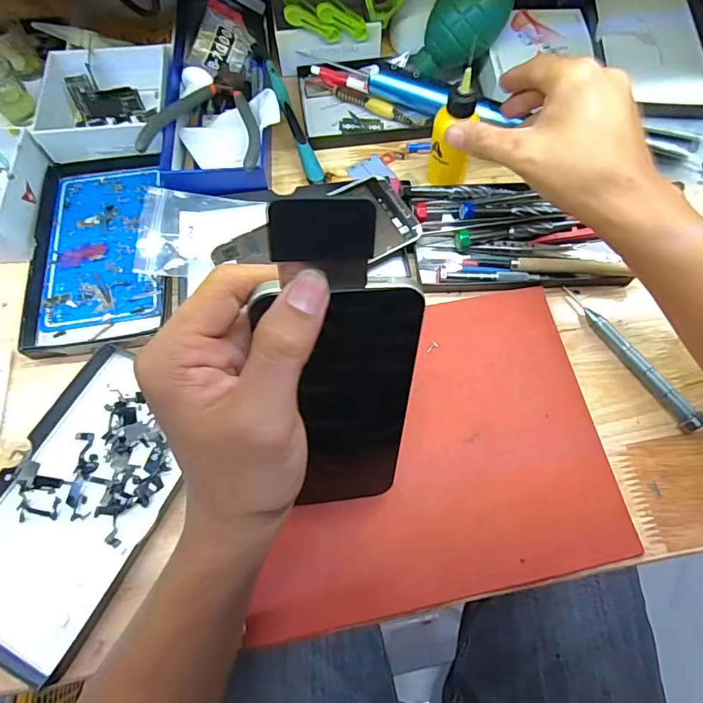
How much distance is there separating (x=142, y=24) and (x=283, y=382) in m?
0.49

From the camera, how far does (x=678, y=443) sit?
0.32 m

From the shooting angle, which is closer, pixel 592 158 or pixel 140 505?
pixel 592 158

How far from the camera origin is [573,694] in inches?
14.70

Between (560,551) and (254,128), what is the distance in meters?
0.39

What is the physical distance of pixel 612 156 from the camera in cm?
26.2

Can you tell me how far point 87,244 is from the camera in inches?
15.16

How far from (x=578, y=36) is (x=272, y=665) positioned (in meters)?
0.61

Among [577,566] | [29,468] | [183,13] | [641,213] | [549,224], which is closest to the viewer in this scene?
[641,213]

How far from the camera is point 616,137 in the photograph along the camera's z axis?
262 millimetres

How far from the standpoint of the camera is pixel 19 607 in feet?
0.96

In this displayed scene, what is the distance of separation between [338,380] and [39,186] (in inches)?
12.25

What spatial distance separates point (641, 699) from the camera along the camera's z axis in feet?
1.21

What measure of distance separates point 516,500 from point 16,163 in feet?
1.48

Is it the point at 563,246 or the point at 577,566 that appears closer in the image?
the point at 577,566

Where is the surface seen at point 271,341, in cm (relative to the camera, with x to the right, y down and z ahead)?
(-2.8, -0.4, 16.6)

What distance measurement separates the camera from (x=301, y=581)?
0.29m

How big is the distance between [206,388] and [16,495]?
220mm

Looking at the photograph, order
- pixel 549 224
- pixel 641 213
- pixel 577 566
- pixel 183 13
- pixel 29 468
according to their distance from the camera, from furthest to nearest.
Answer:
1. pixel 183 13
2. pixel 549 224
3. pixel 29 468
4. pixel 577 566
5. pixel 641 213

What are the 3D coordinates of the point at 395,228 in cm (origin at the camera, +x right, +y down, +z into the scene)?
(3.6, -9.9, 36.7)

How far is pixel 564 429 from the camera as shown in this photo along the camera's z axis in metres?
0.32

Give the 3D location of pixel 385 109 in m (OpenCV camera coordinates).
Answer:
(0.032, -0.230, 0.430)

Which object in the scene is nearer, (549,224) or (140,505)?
(140,505)
